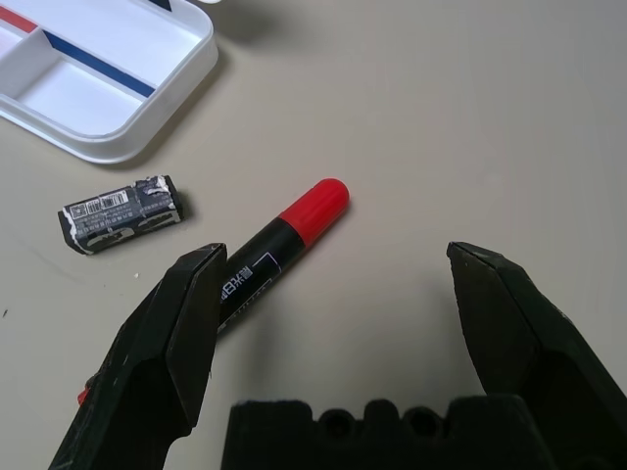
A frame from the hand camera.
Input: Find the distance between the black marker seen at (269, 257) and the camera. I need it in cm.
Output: 14.9 cm
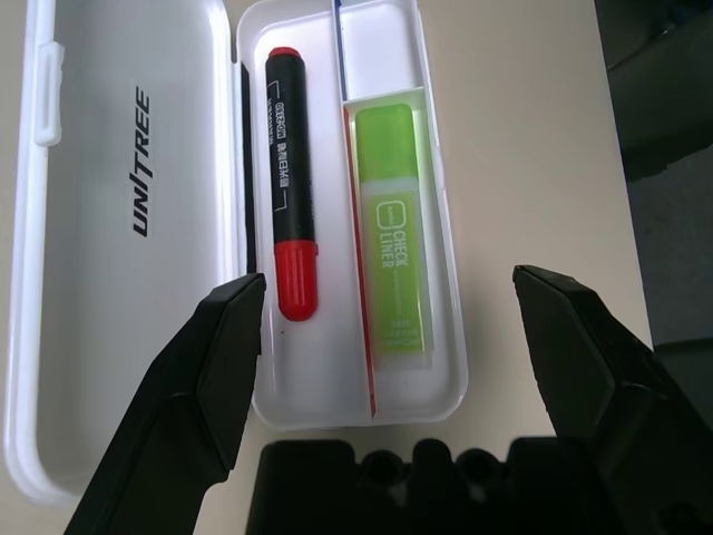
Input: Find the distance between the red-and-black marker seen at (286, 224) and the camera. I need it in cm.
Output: 18.0 cm
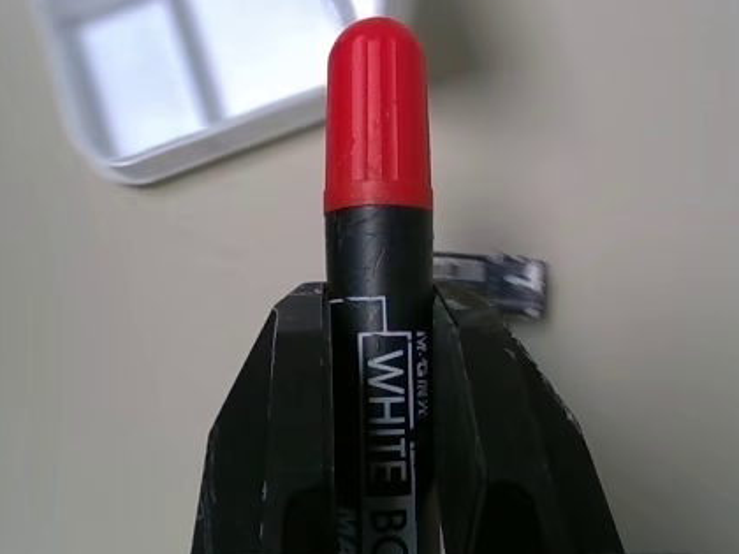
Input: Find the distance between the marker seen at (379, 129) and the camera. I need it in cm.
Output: 11.2 cm
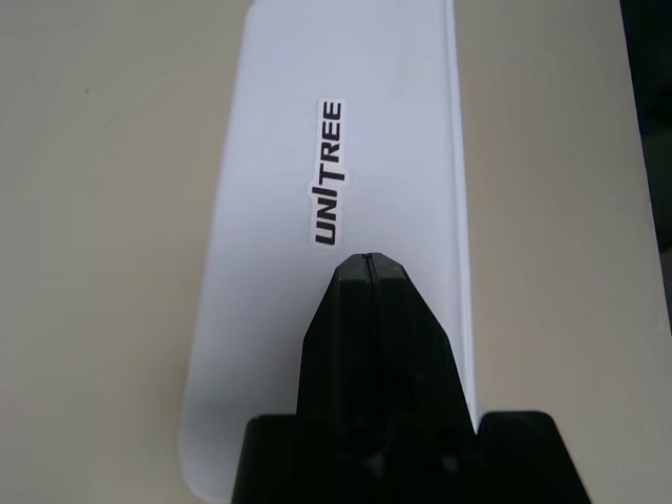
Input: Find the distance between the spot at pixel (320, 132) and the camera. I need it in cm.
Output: 16.3 cm
